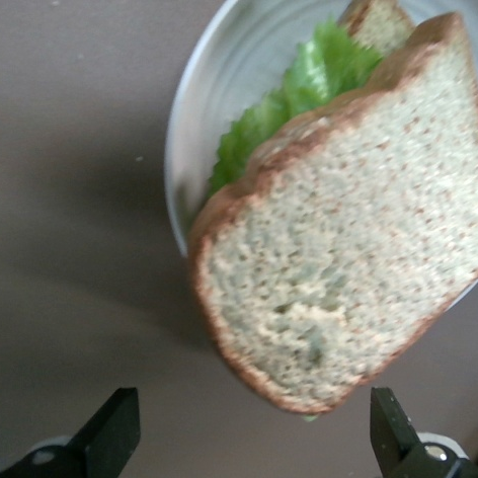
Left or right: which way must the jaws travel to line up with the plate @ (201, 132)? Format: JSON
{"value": "left"}
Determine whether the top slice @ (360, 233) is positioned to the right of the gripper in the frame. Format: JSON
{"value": true}
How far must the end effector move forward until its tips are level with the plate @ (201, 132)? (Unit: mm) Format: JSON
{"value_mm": 13}
